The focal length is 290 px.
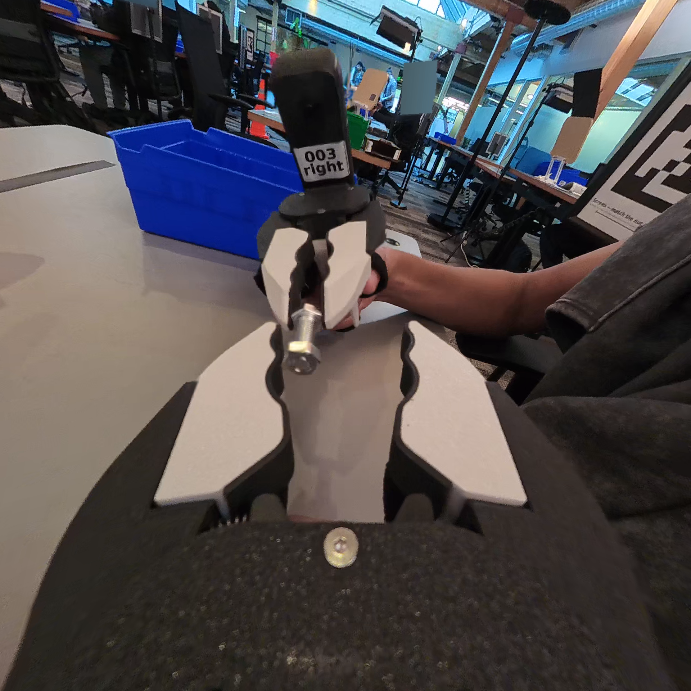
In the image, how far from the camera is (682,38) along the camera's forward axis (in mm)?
3314

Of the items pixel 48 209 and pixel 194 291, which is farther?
pixel 48 209

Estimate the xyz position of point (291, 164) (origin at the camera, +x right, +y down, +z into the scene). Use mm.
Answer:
(-90, -304, 487)

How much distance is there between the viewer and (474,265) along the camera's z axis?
9.546ft

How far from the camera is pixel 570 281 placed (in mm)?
365

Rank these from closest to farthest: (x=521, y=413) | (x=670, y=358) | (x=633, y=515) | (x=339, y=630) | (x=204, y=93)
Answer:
(x=339, y=630)
(x=521, y=413)
(x=633, y=515)
(x=670, y=358)
(x=204, y=93)

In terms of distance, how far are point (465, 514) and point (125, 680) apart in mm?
59

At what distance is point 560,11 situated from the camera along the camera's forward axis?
2.42 m

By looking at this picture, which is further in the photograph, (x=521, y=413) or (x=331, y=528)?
(x=521, y=413)

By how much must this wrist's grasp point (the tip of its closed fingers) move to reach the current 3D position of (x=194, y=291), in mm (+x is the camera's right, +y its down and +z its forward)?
(-162, -48, 170)

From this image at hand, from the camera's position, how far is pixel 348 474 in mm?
212

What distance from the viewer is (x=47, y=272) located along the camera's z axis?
27.4 cm

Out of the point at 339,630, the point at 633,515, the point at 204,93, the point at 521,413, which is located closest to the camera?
the point at 339,630

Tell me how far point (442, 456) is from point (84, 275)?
0.37 meters

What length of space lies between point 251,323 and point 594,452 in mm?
336

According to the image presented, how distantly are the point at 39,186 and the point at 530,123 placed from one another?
9.806 feet

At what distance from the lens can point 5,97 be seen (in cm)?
199.9

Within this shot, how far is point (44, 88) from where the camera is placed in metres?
2.19

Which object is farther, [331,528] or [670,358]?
[670,358]

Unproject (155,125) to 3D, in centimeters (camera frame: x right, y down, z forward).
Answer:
(-24.8, -28.8, 37.9)

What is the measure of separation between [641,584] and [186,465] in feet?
0.99

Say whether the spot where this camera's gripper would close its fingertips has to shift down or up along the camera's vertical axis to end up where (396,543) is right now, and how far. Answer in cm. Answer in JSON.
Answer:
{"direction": "down", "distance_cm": 4.3}

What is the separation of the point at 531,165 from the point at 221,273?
340.5cm

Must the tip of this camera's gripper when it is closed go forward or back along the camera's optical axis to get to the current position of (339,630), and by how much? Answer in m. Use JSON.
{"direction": "back", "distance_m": 0.103}

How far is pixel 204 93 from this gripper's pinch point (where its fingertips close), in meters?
2.25

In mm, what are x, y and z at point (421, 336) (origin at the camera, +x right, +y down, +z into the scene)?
(30, -4, 113)

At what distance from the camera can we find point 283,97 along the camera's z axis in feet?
0.61
